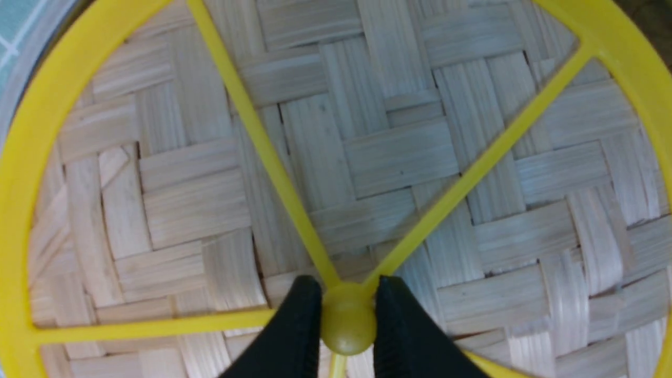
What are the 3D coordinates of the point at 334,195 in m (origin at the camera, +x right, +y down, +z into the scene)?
(0.000, 0.002, 0.118)

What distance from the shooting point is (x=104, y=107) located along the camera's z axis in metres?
0.122

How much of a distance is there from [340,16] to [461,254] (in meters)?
0.066

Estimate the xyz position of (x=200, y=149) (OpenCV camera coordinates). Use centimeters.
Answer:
(-3.3, -1.0, 11.7)

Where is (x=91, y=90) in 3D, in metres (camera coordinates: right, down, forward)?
(-0.062, -0.025, 0.123)

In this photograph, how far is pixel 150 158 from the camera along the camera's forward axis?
0.117 m

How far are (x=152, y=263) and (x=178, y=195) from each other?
0.70 inches

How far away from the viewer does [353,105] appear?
0.119 metres

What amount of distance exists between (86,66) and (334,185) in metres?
0.070

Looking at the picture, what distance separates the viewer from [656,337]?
124 mm

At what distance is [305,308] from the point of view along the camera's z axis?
97mm

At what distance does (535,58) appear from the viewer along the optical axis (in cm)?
12.1

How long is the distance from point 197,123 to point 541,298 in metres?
0.095

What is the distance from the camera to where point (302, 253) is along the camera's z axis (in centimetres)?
11.6

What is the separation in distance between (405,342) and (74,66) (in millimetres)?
104

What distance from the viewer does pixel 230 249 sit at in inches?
4.54

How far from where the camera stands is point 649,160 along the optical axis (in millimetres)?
120

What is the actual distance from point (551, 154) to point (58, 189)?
125 mm
